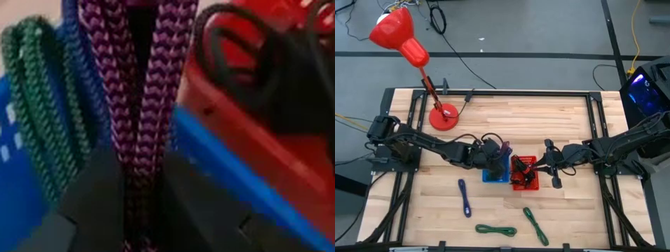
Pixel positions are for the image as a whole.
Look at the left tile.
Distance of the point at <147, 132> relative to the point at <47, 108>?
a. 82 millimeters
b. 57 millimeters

b

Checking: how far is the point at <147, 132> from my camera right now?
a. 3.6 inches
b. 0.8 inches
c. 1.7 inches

a

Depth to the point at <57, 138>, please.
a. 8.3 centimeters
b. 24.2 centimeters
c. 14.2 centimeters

c

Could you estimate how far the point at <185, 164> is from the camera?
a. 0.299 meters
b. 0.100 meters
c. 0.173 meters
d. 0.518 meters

b

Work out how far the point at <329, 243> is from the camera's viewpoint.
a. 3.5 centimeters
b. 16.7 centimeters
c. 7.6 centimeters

b

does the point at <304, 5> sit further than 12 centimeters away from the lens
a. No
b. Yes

b

